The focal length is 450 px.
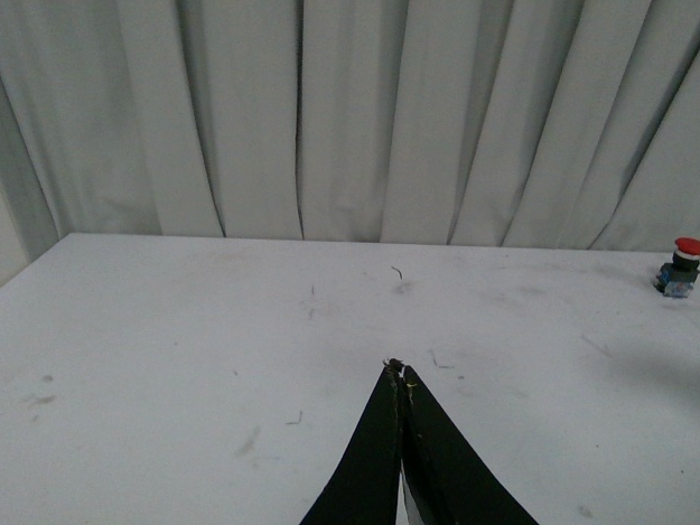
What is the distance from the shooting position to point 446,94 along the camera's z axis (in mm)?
560

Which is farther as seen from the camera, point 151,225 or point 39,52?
point 151,225

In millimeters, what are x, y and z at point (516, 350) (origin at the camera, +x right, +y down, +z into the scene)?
(189, 100, 501)

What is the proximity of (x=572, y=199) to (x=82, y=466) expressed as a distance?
2.154 ft

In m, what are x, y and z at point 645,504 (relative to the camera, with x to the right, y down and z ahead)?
(0.235, 0.192, 0.347)

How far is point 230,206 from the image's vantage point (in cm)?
67.0

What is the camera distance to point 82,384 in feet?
1.45

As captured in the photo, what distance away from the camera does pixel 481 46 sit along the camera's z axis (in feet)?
1.77

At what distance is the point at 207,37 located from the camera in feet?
1.75

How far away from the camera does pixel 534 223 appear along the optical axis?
0.67 meters

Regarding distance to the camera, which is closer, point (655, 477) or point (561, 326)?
point (655, 477)

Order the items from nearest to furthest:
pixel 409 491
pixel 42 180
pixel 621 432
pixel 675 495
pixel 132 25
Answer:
pixel 409 491
pixel 675 495
pixel 621 432
pixel 132 25
pixel 42 180

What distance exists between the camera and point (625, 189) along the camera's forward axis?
0.64 metres

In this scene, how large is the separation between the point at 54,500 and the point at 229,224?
16.97 inches

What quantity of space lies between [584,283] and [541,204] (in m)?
0.13

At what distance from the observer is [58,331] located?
1.685ft

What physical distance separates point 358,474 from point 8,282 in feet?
2.33

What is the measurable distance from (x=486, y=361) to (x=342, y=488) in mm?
454

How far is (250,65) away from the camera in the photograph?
1.799ft

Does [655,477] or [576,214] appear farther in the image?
[576,214]

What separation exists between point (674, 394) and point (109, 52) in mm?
754

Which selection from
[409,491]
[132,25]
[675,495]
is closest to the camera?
[409,491]

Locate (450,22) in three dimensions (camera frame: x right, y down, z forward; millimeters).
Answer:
(116, -277, 516)
